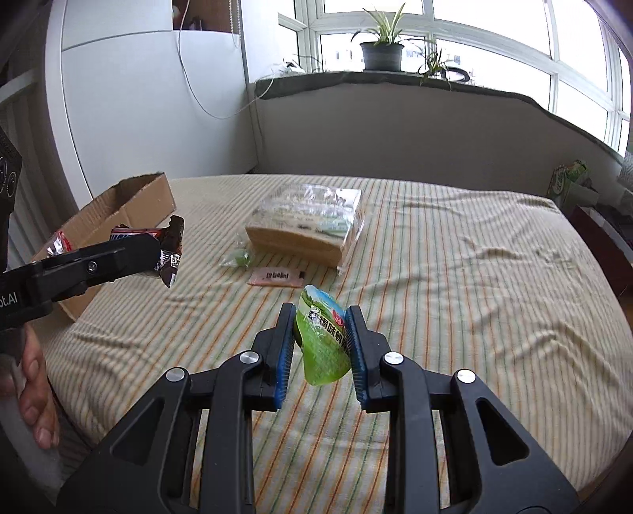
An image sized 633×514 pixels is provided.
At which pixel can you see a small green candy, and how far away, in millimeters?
(239,257), 235 millimeters

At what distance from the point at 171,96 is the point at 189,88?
6.8 cm

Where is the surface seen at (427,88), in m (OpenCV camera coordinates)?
(0.311, -0.457, 0.529)

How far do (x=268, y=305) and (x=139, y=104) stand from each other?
0.510 m

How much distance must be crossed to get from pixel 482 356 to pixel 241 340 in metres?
0.173

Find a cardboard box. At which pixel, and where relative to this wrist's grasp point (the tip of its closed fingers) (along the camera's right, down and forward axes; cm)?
[131, 206], offset (-24.3, -9.3, 11.5)

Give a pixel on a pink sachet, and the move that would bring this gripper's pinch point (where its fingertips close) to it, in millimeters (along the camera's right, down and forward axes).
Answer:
(276, 276), offset (-37, -13, 80)

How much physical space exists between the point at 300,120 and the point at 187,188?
0.468 metres

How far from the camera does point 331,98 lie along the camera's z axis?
0.635 metres

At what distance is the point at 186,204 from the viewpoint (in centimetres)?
34.9

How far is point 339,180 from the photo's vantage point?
0.362 m

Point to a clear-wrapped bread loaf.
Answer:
(304, 221)

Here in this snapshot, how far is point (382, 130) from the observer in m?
0.651

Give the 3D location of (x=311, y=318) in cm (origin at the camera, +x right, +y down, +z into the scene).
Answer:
(-0.2, 2.9, 10.2)

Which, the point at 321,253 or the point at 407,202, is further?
the point at 407,202

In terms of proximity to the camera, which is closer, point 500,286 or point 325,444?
point 325,444

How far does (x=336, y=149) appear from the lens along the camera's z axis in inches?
28.92

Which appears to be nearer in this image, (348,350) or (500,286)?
(348,350)

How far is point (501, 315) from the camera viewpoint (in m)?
0.150

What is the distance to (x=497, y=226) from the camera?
0.244 meters

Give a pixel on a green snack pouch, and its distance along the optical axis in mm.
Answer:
(325, 339), 98 mm

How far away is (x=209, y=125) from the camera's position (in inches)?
22.46
